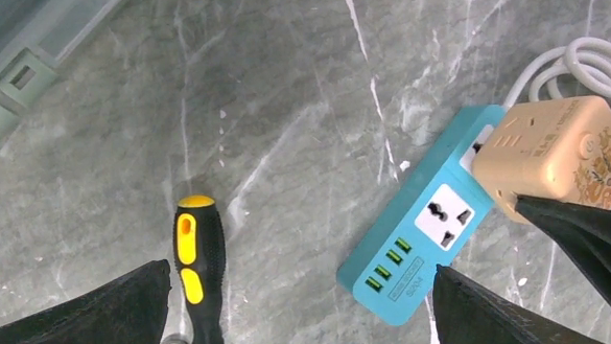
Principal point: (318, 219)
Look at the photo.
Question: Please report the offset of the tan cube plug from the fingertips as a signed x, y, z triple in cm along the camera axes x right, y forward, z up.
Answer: (12.5, 7.3, 5.0)

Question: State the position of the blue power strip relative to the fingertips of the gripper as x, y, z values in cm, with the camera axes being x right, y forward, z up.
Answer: (8.6, 14.5, 2.6)

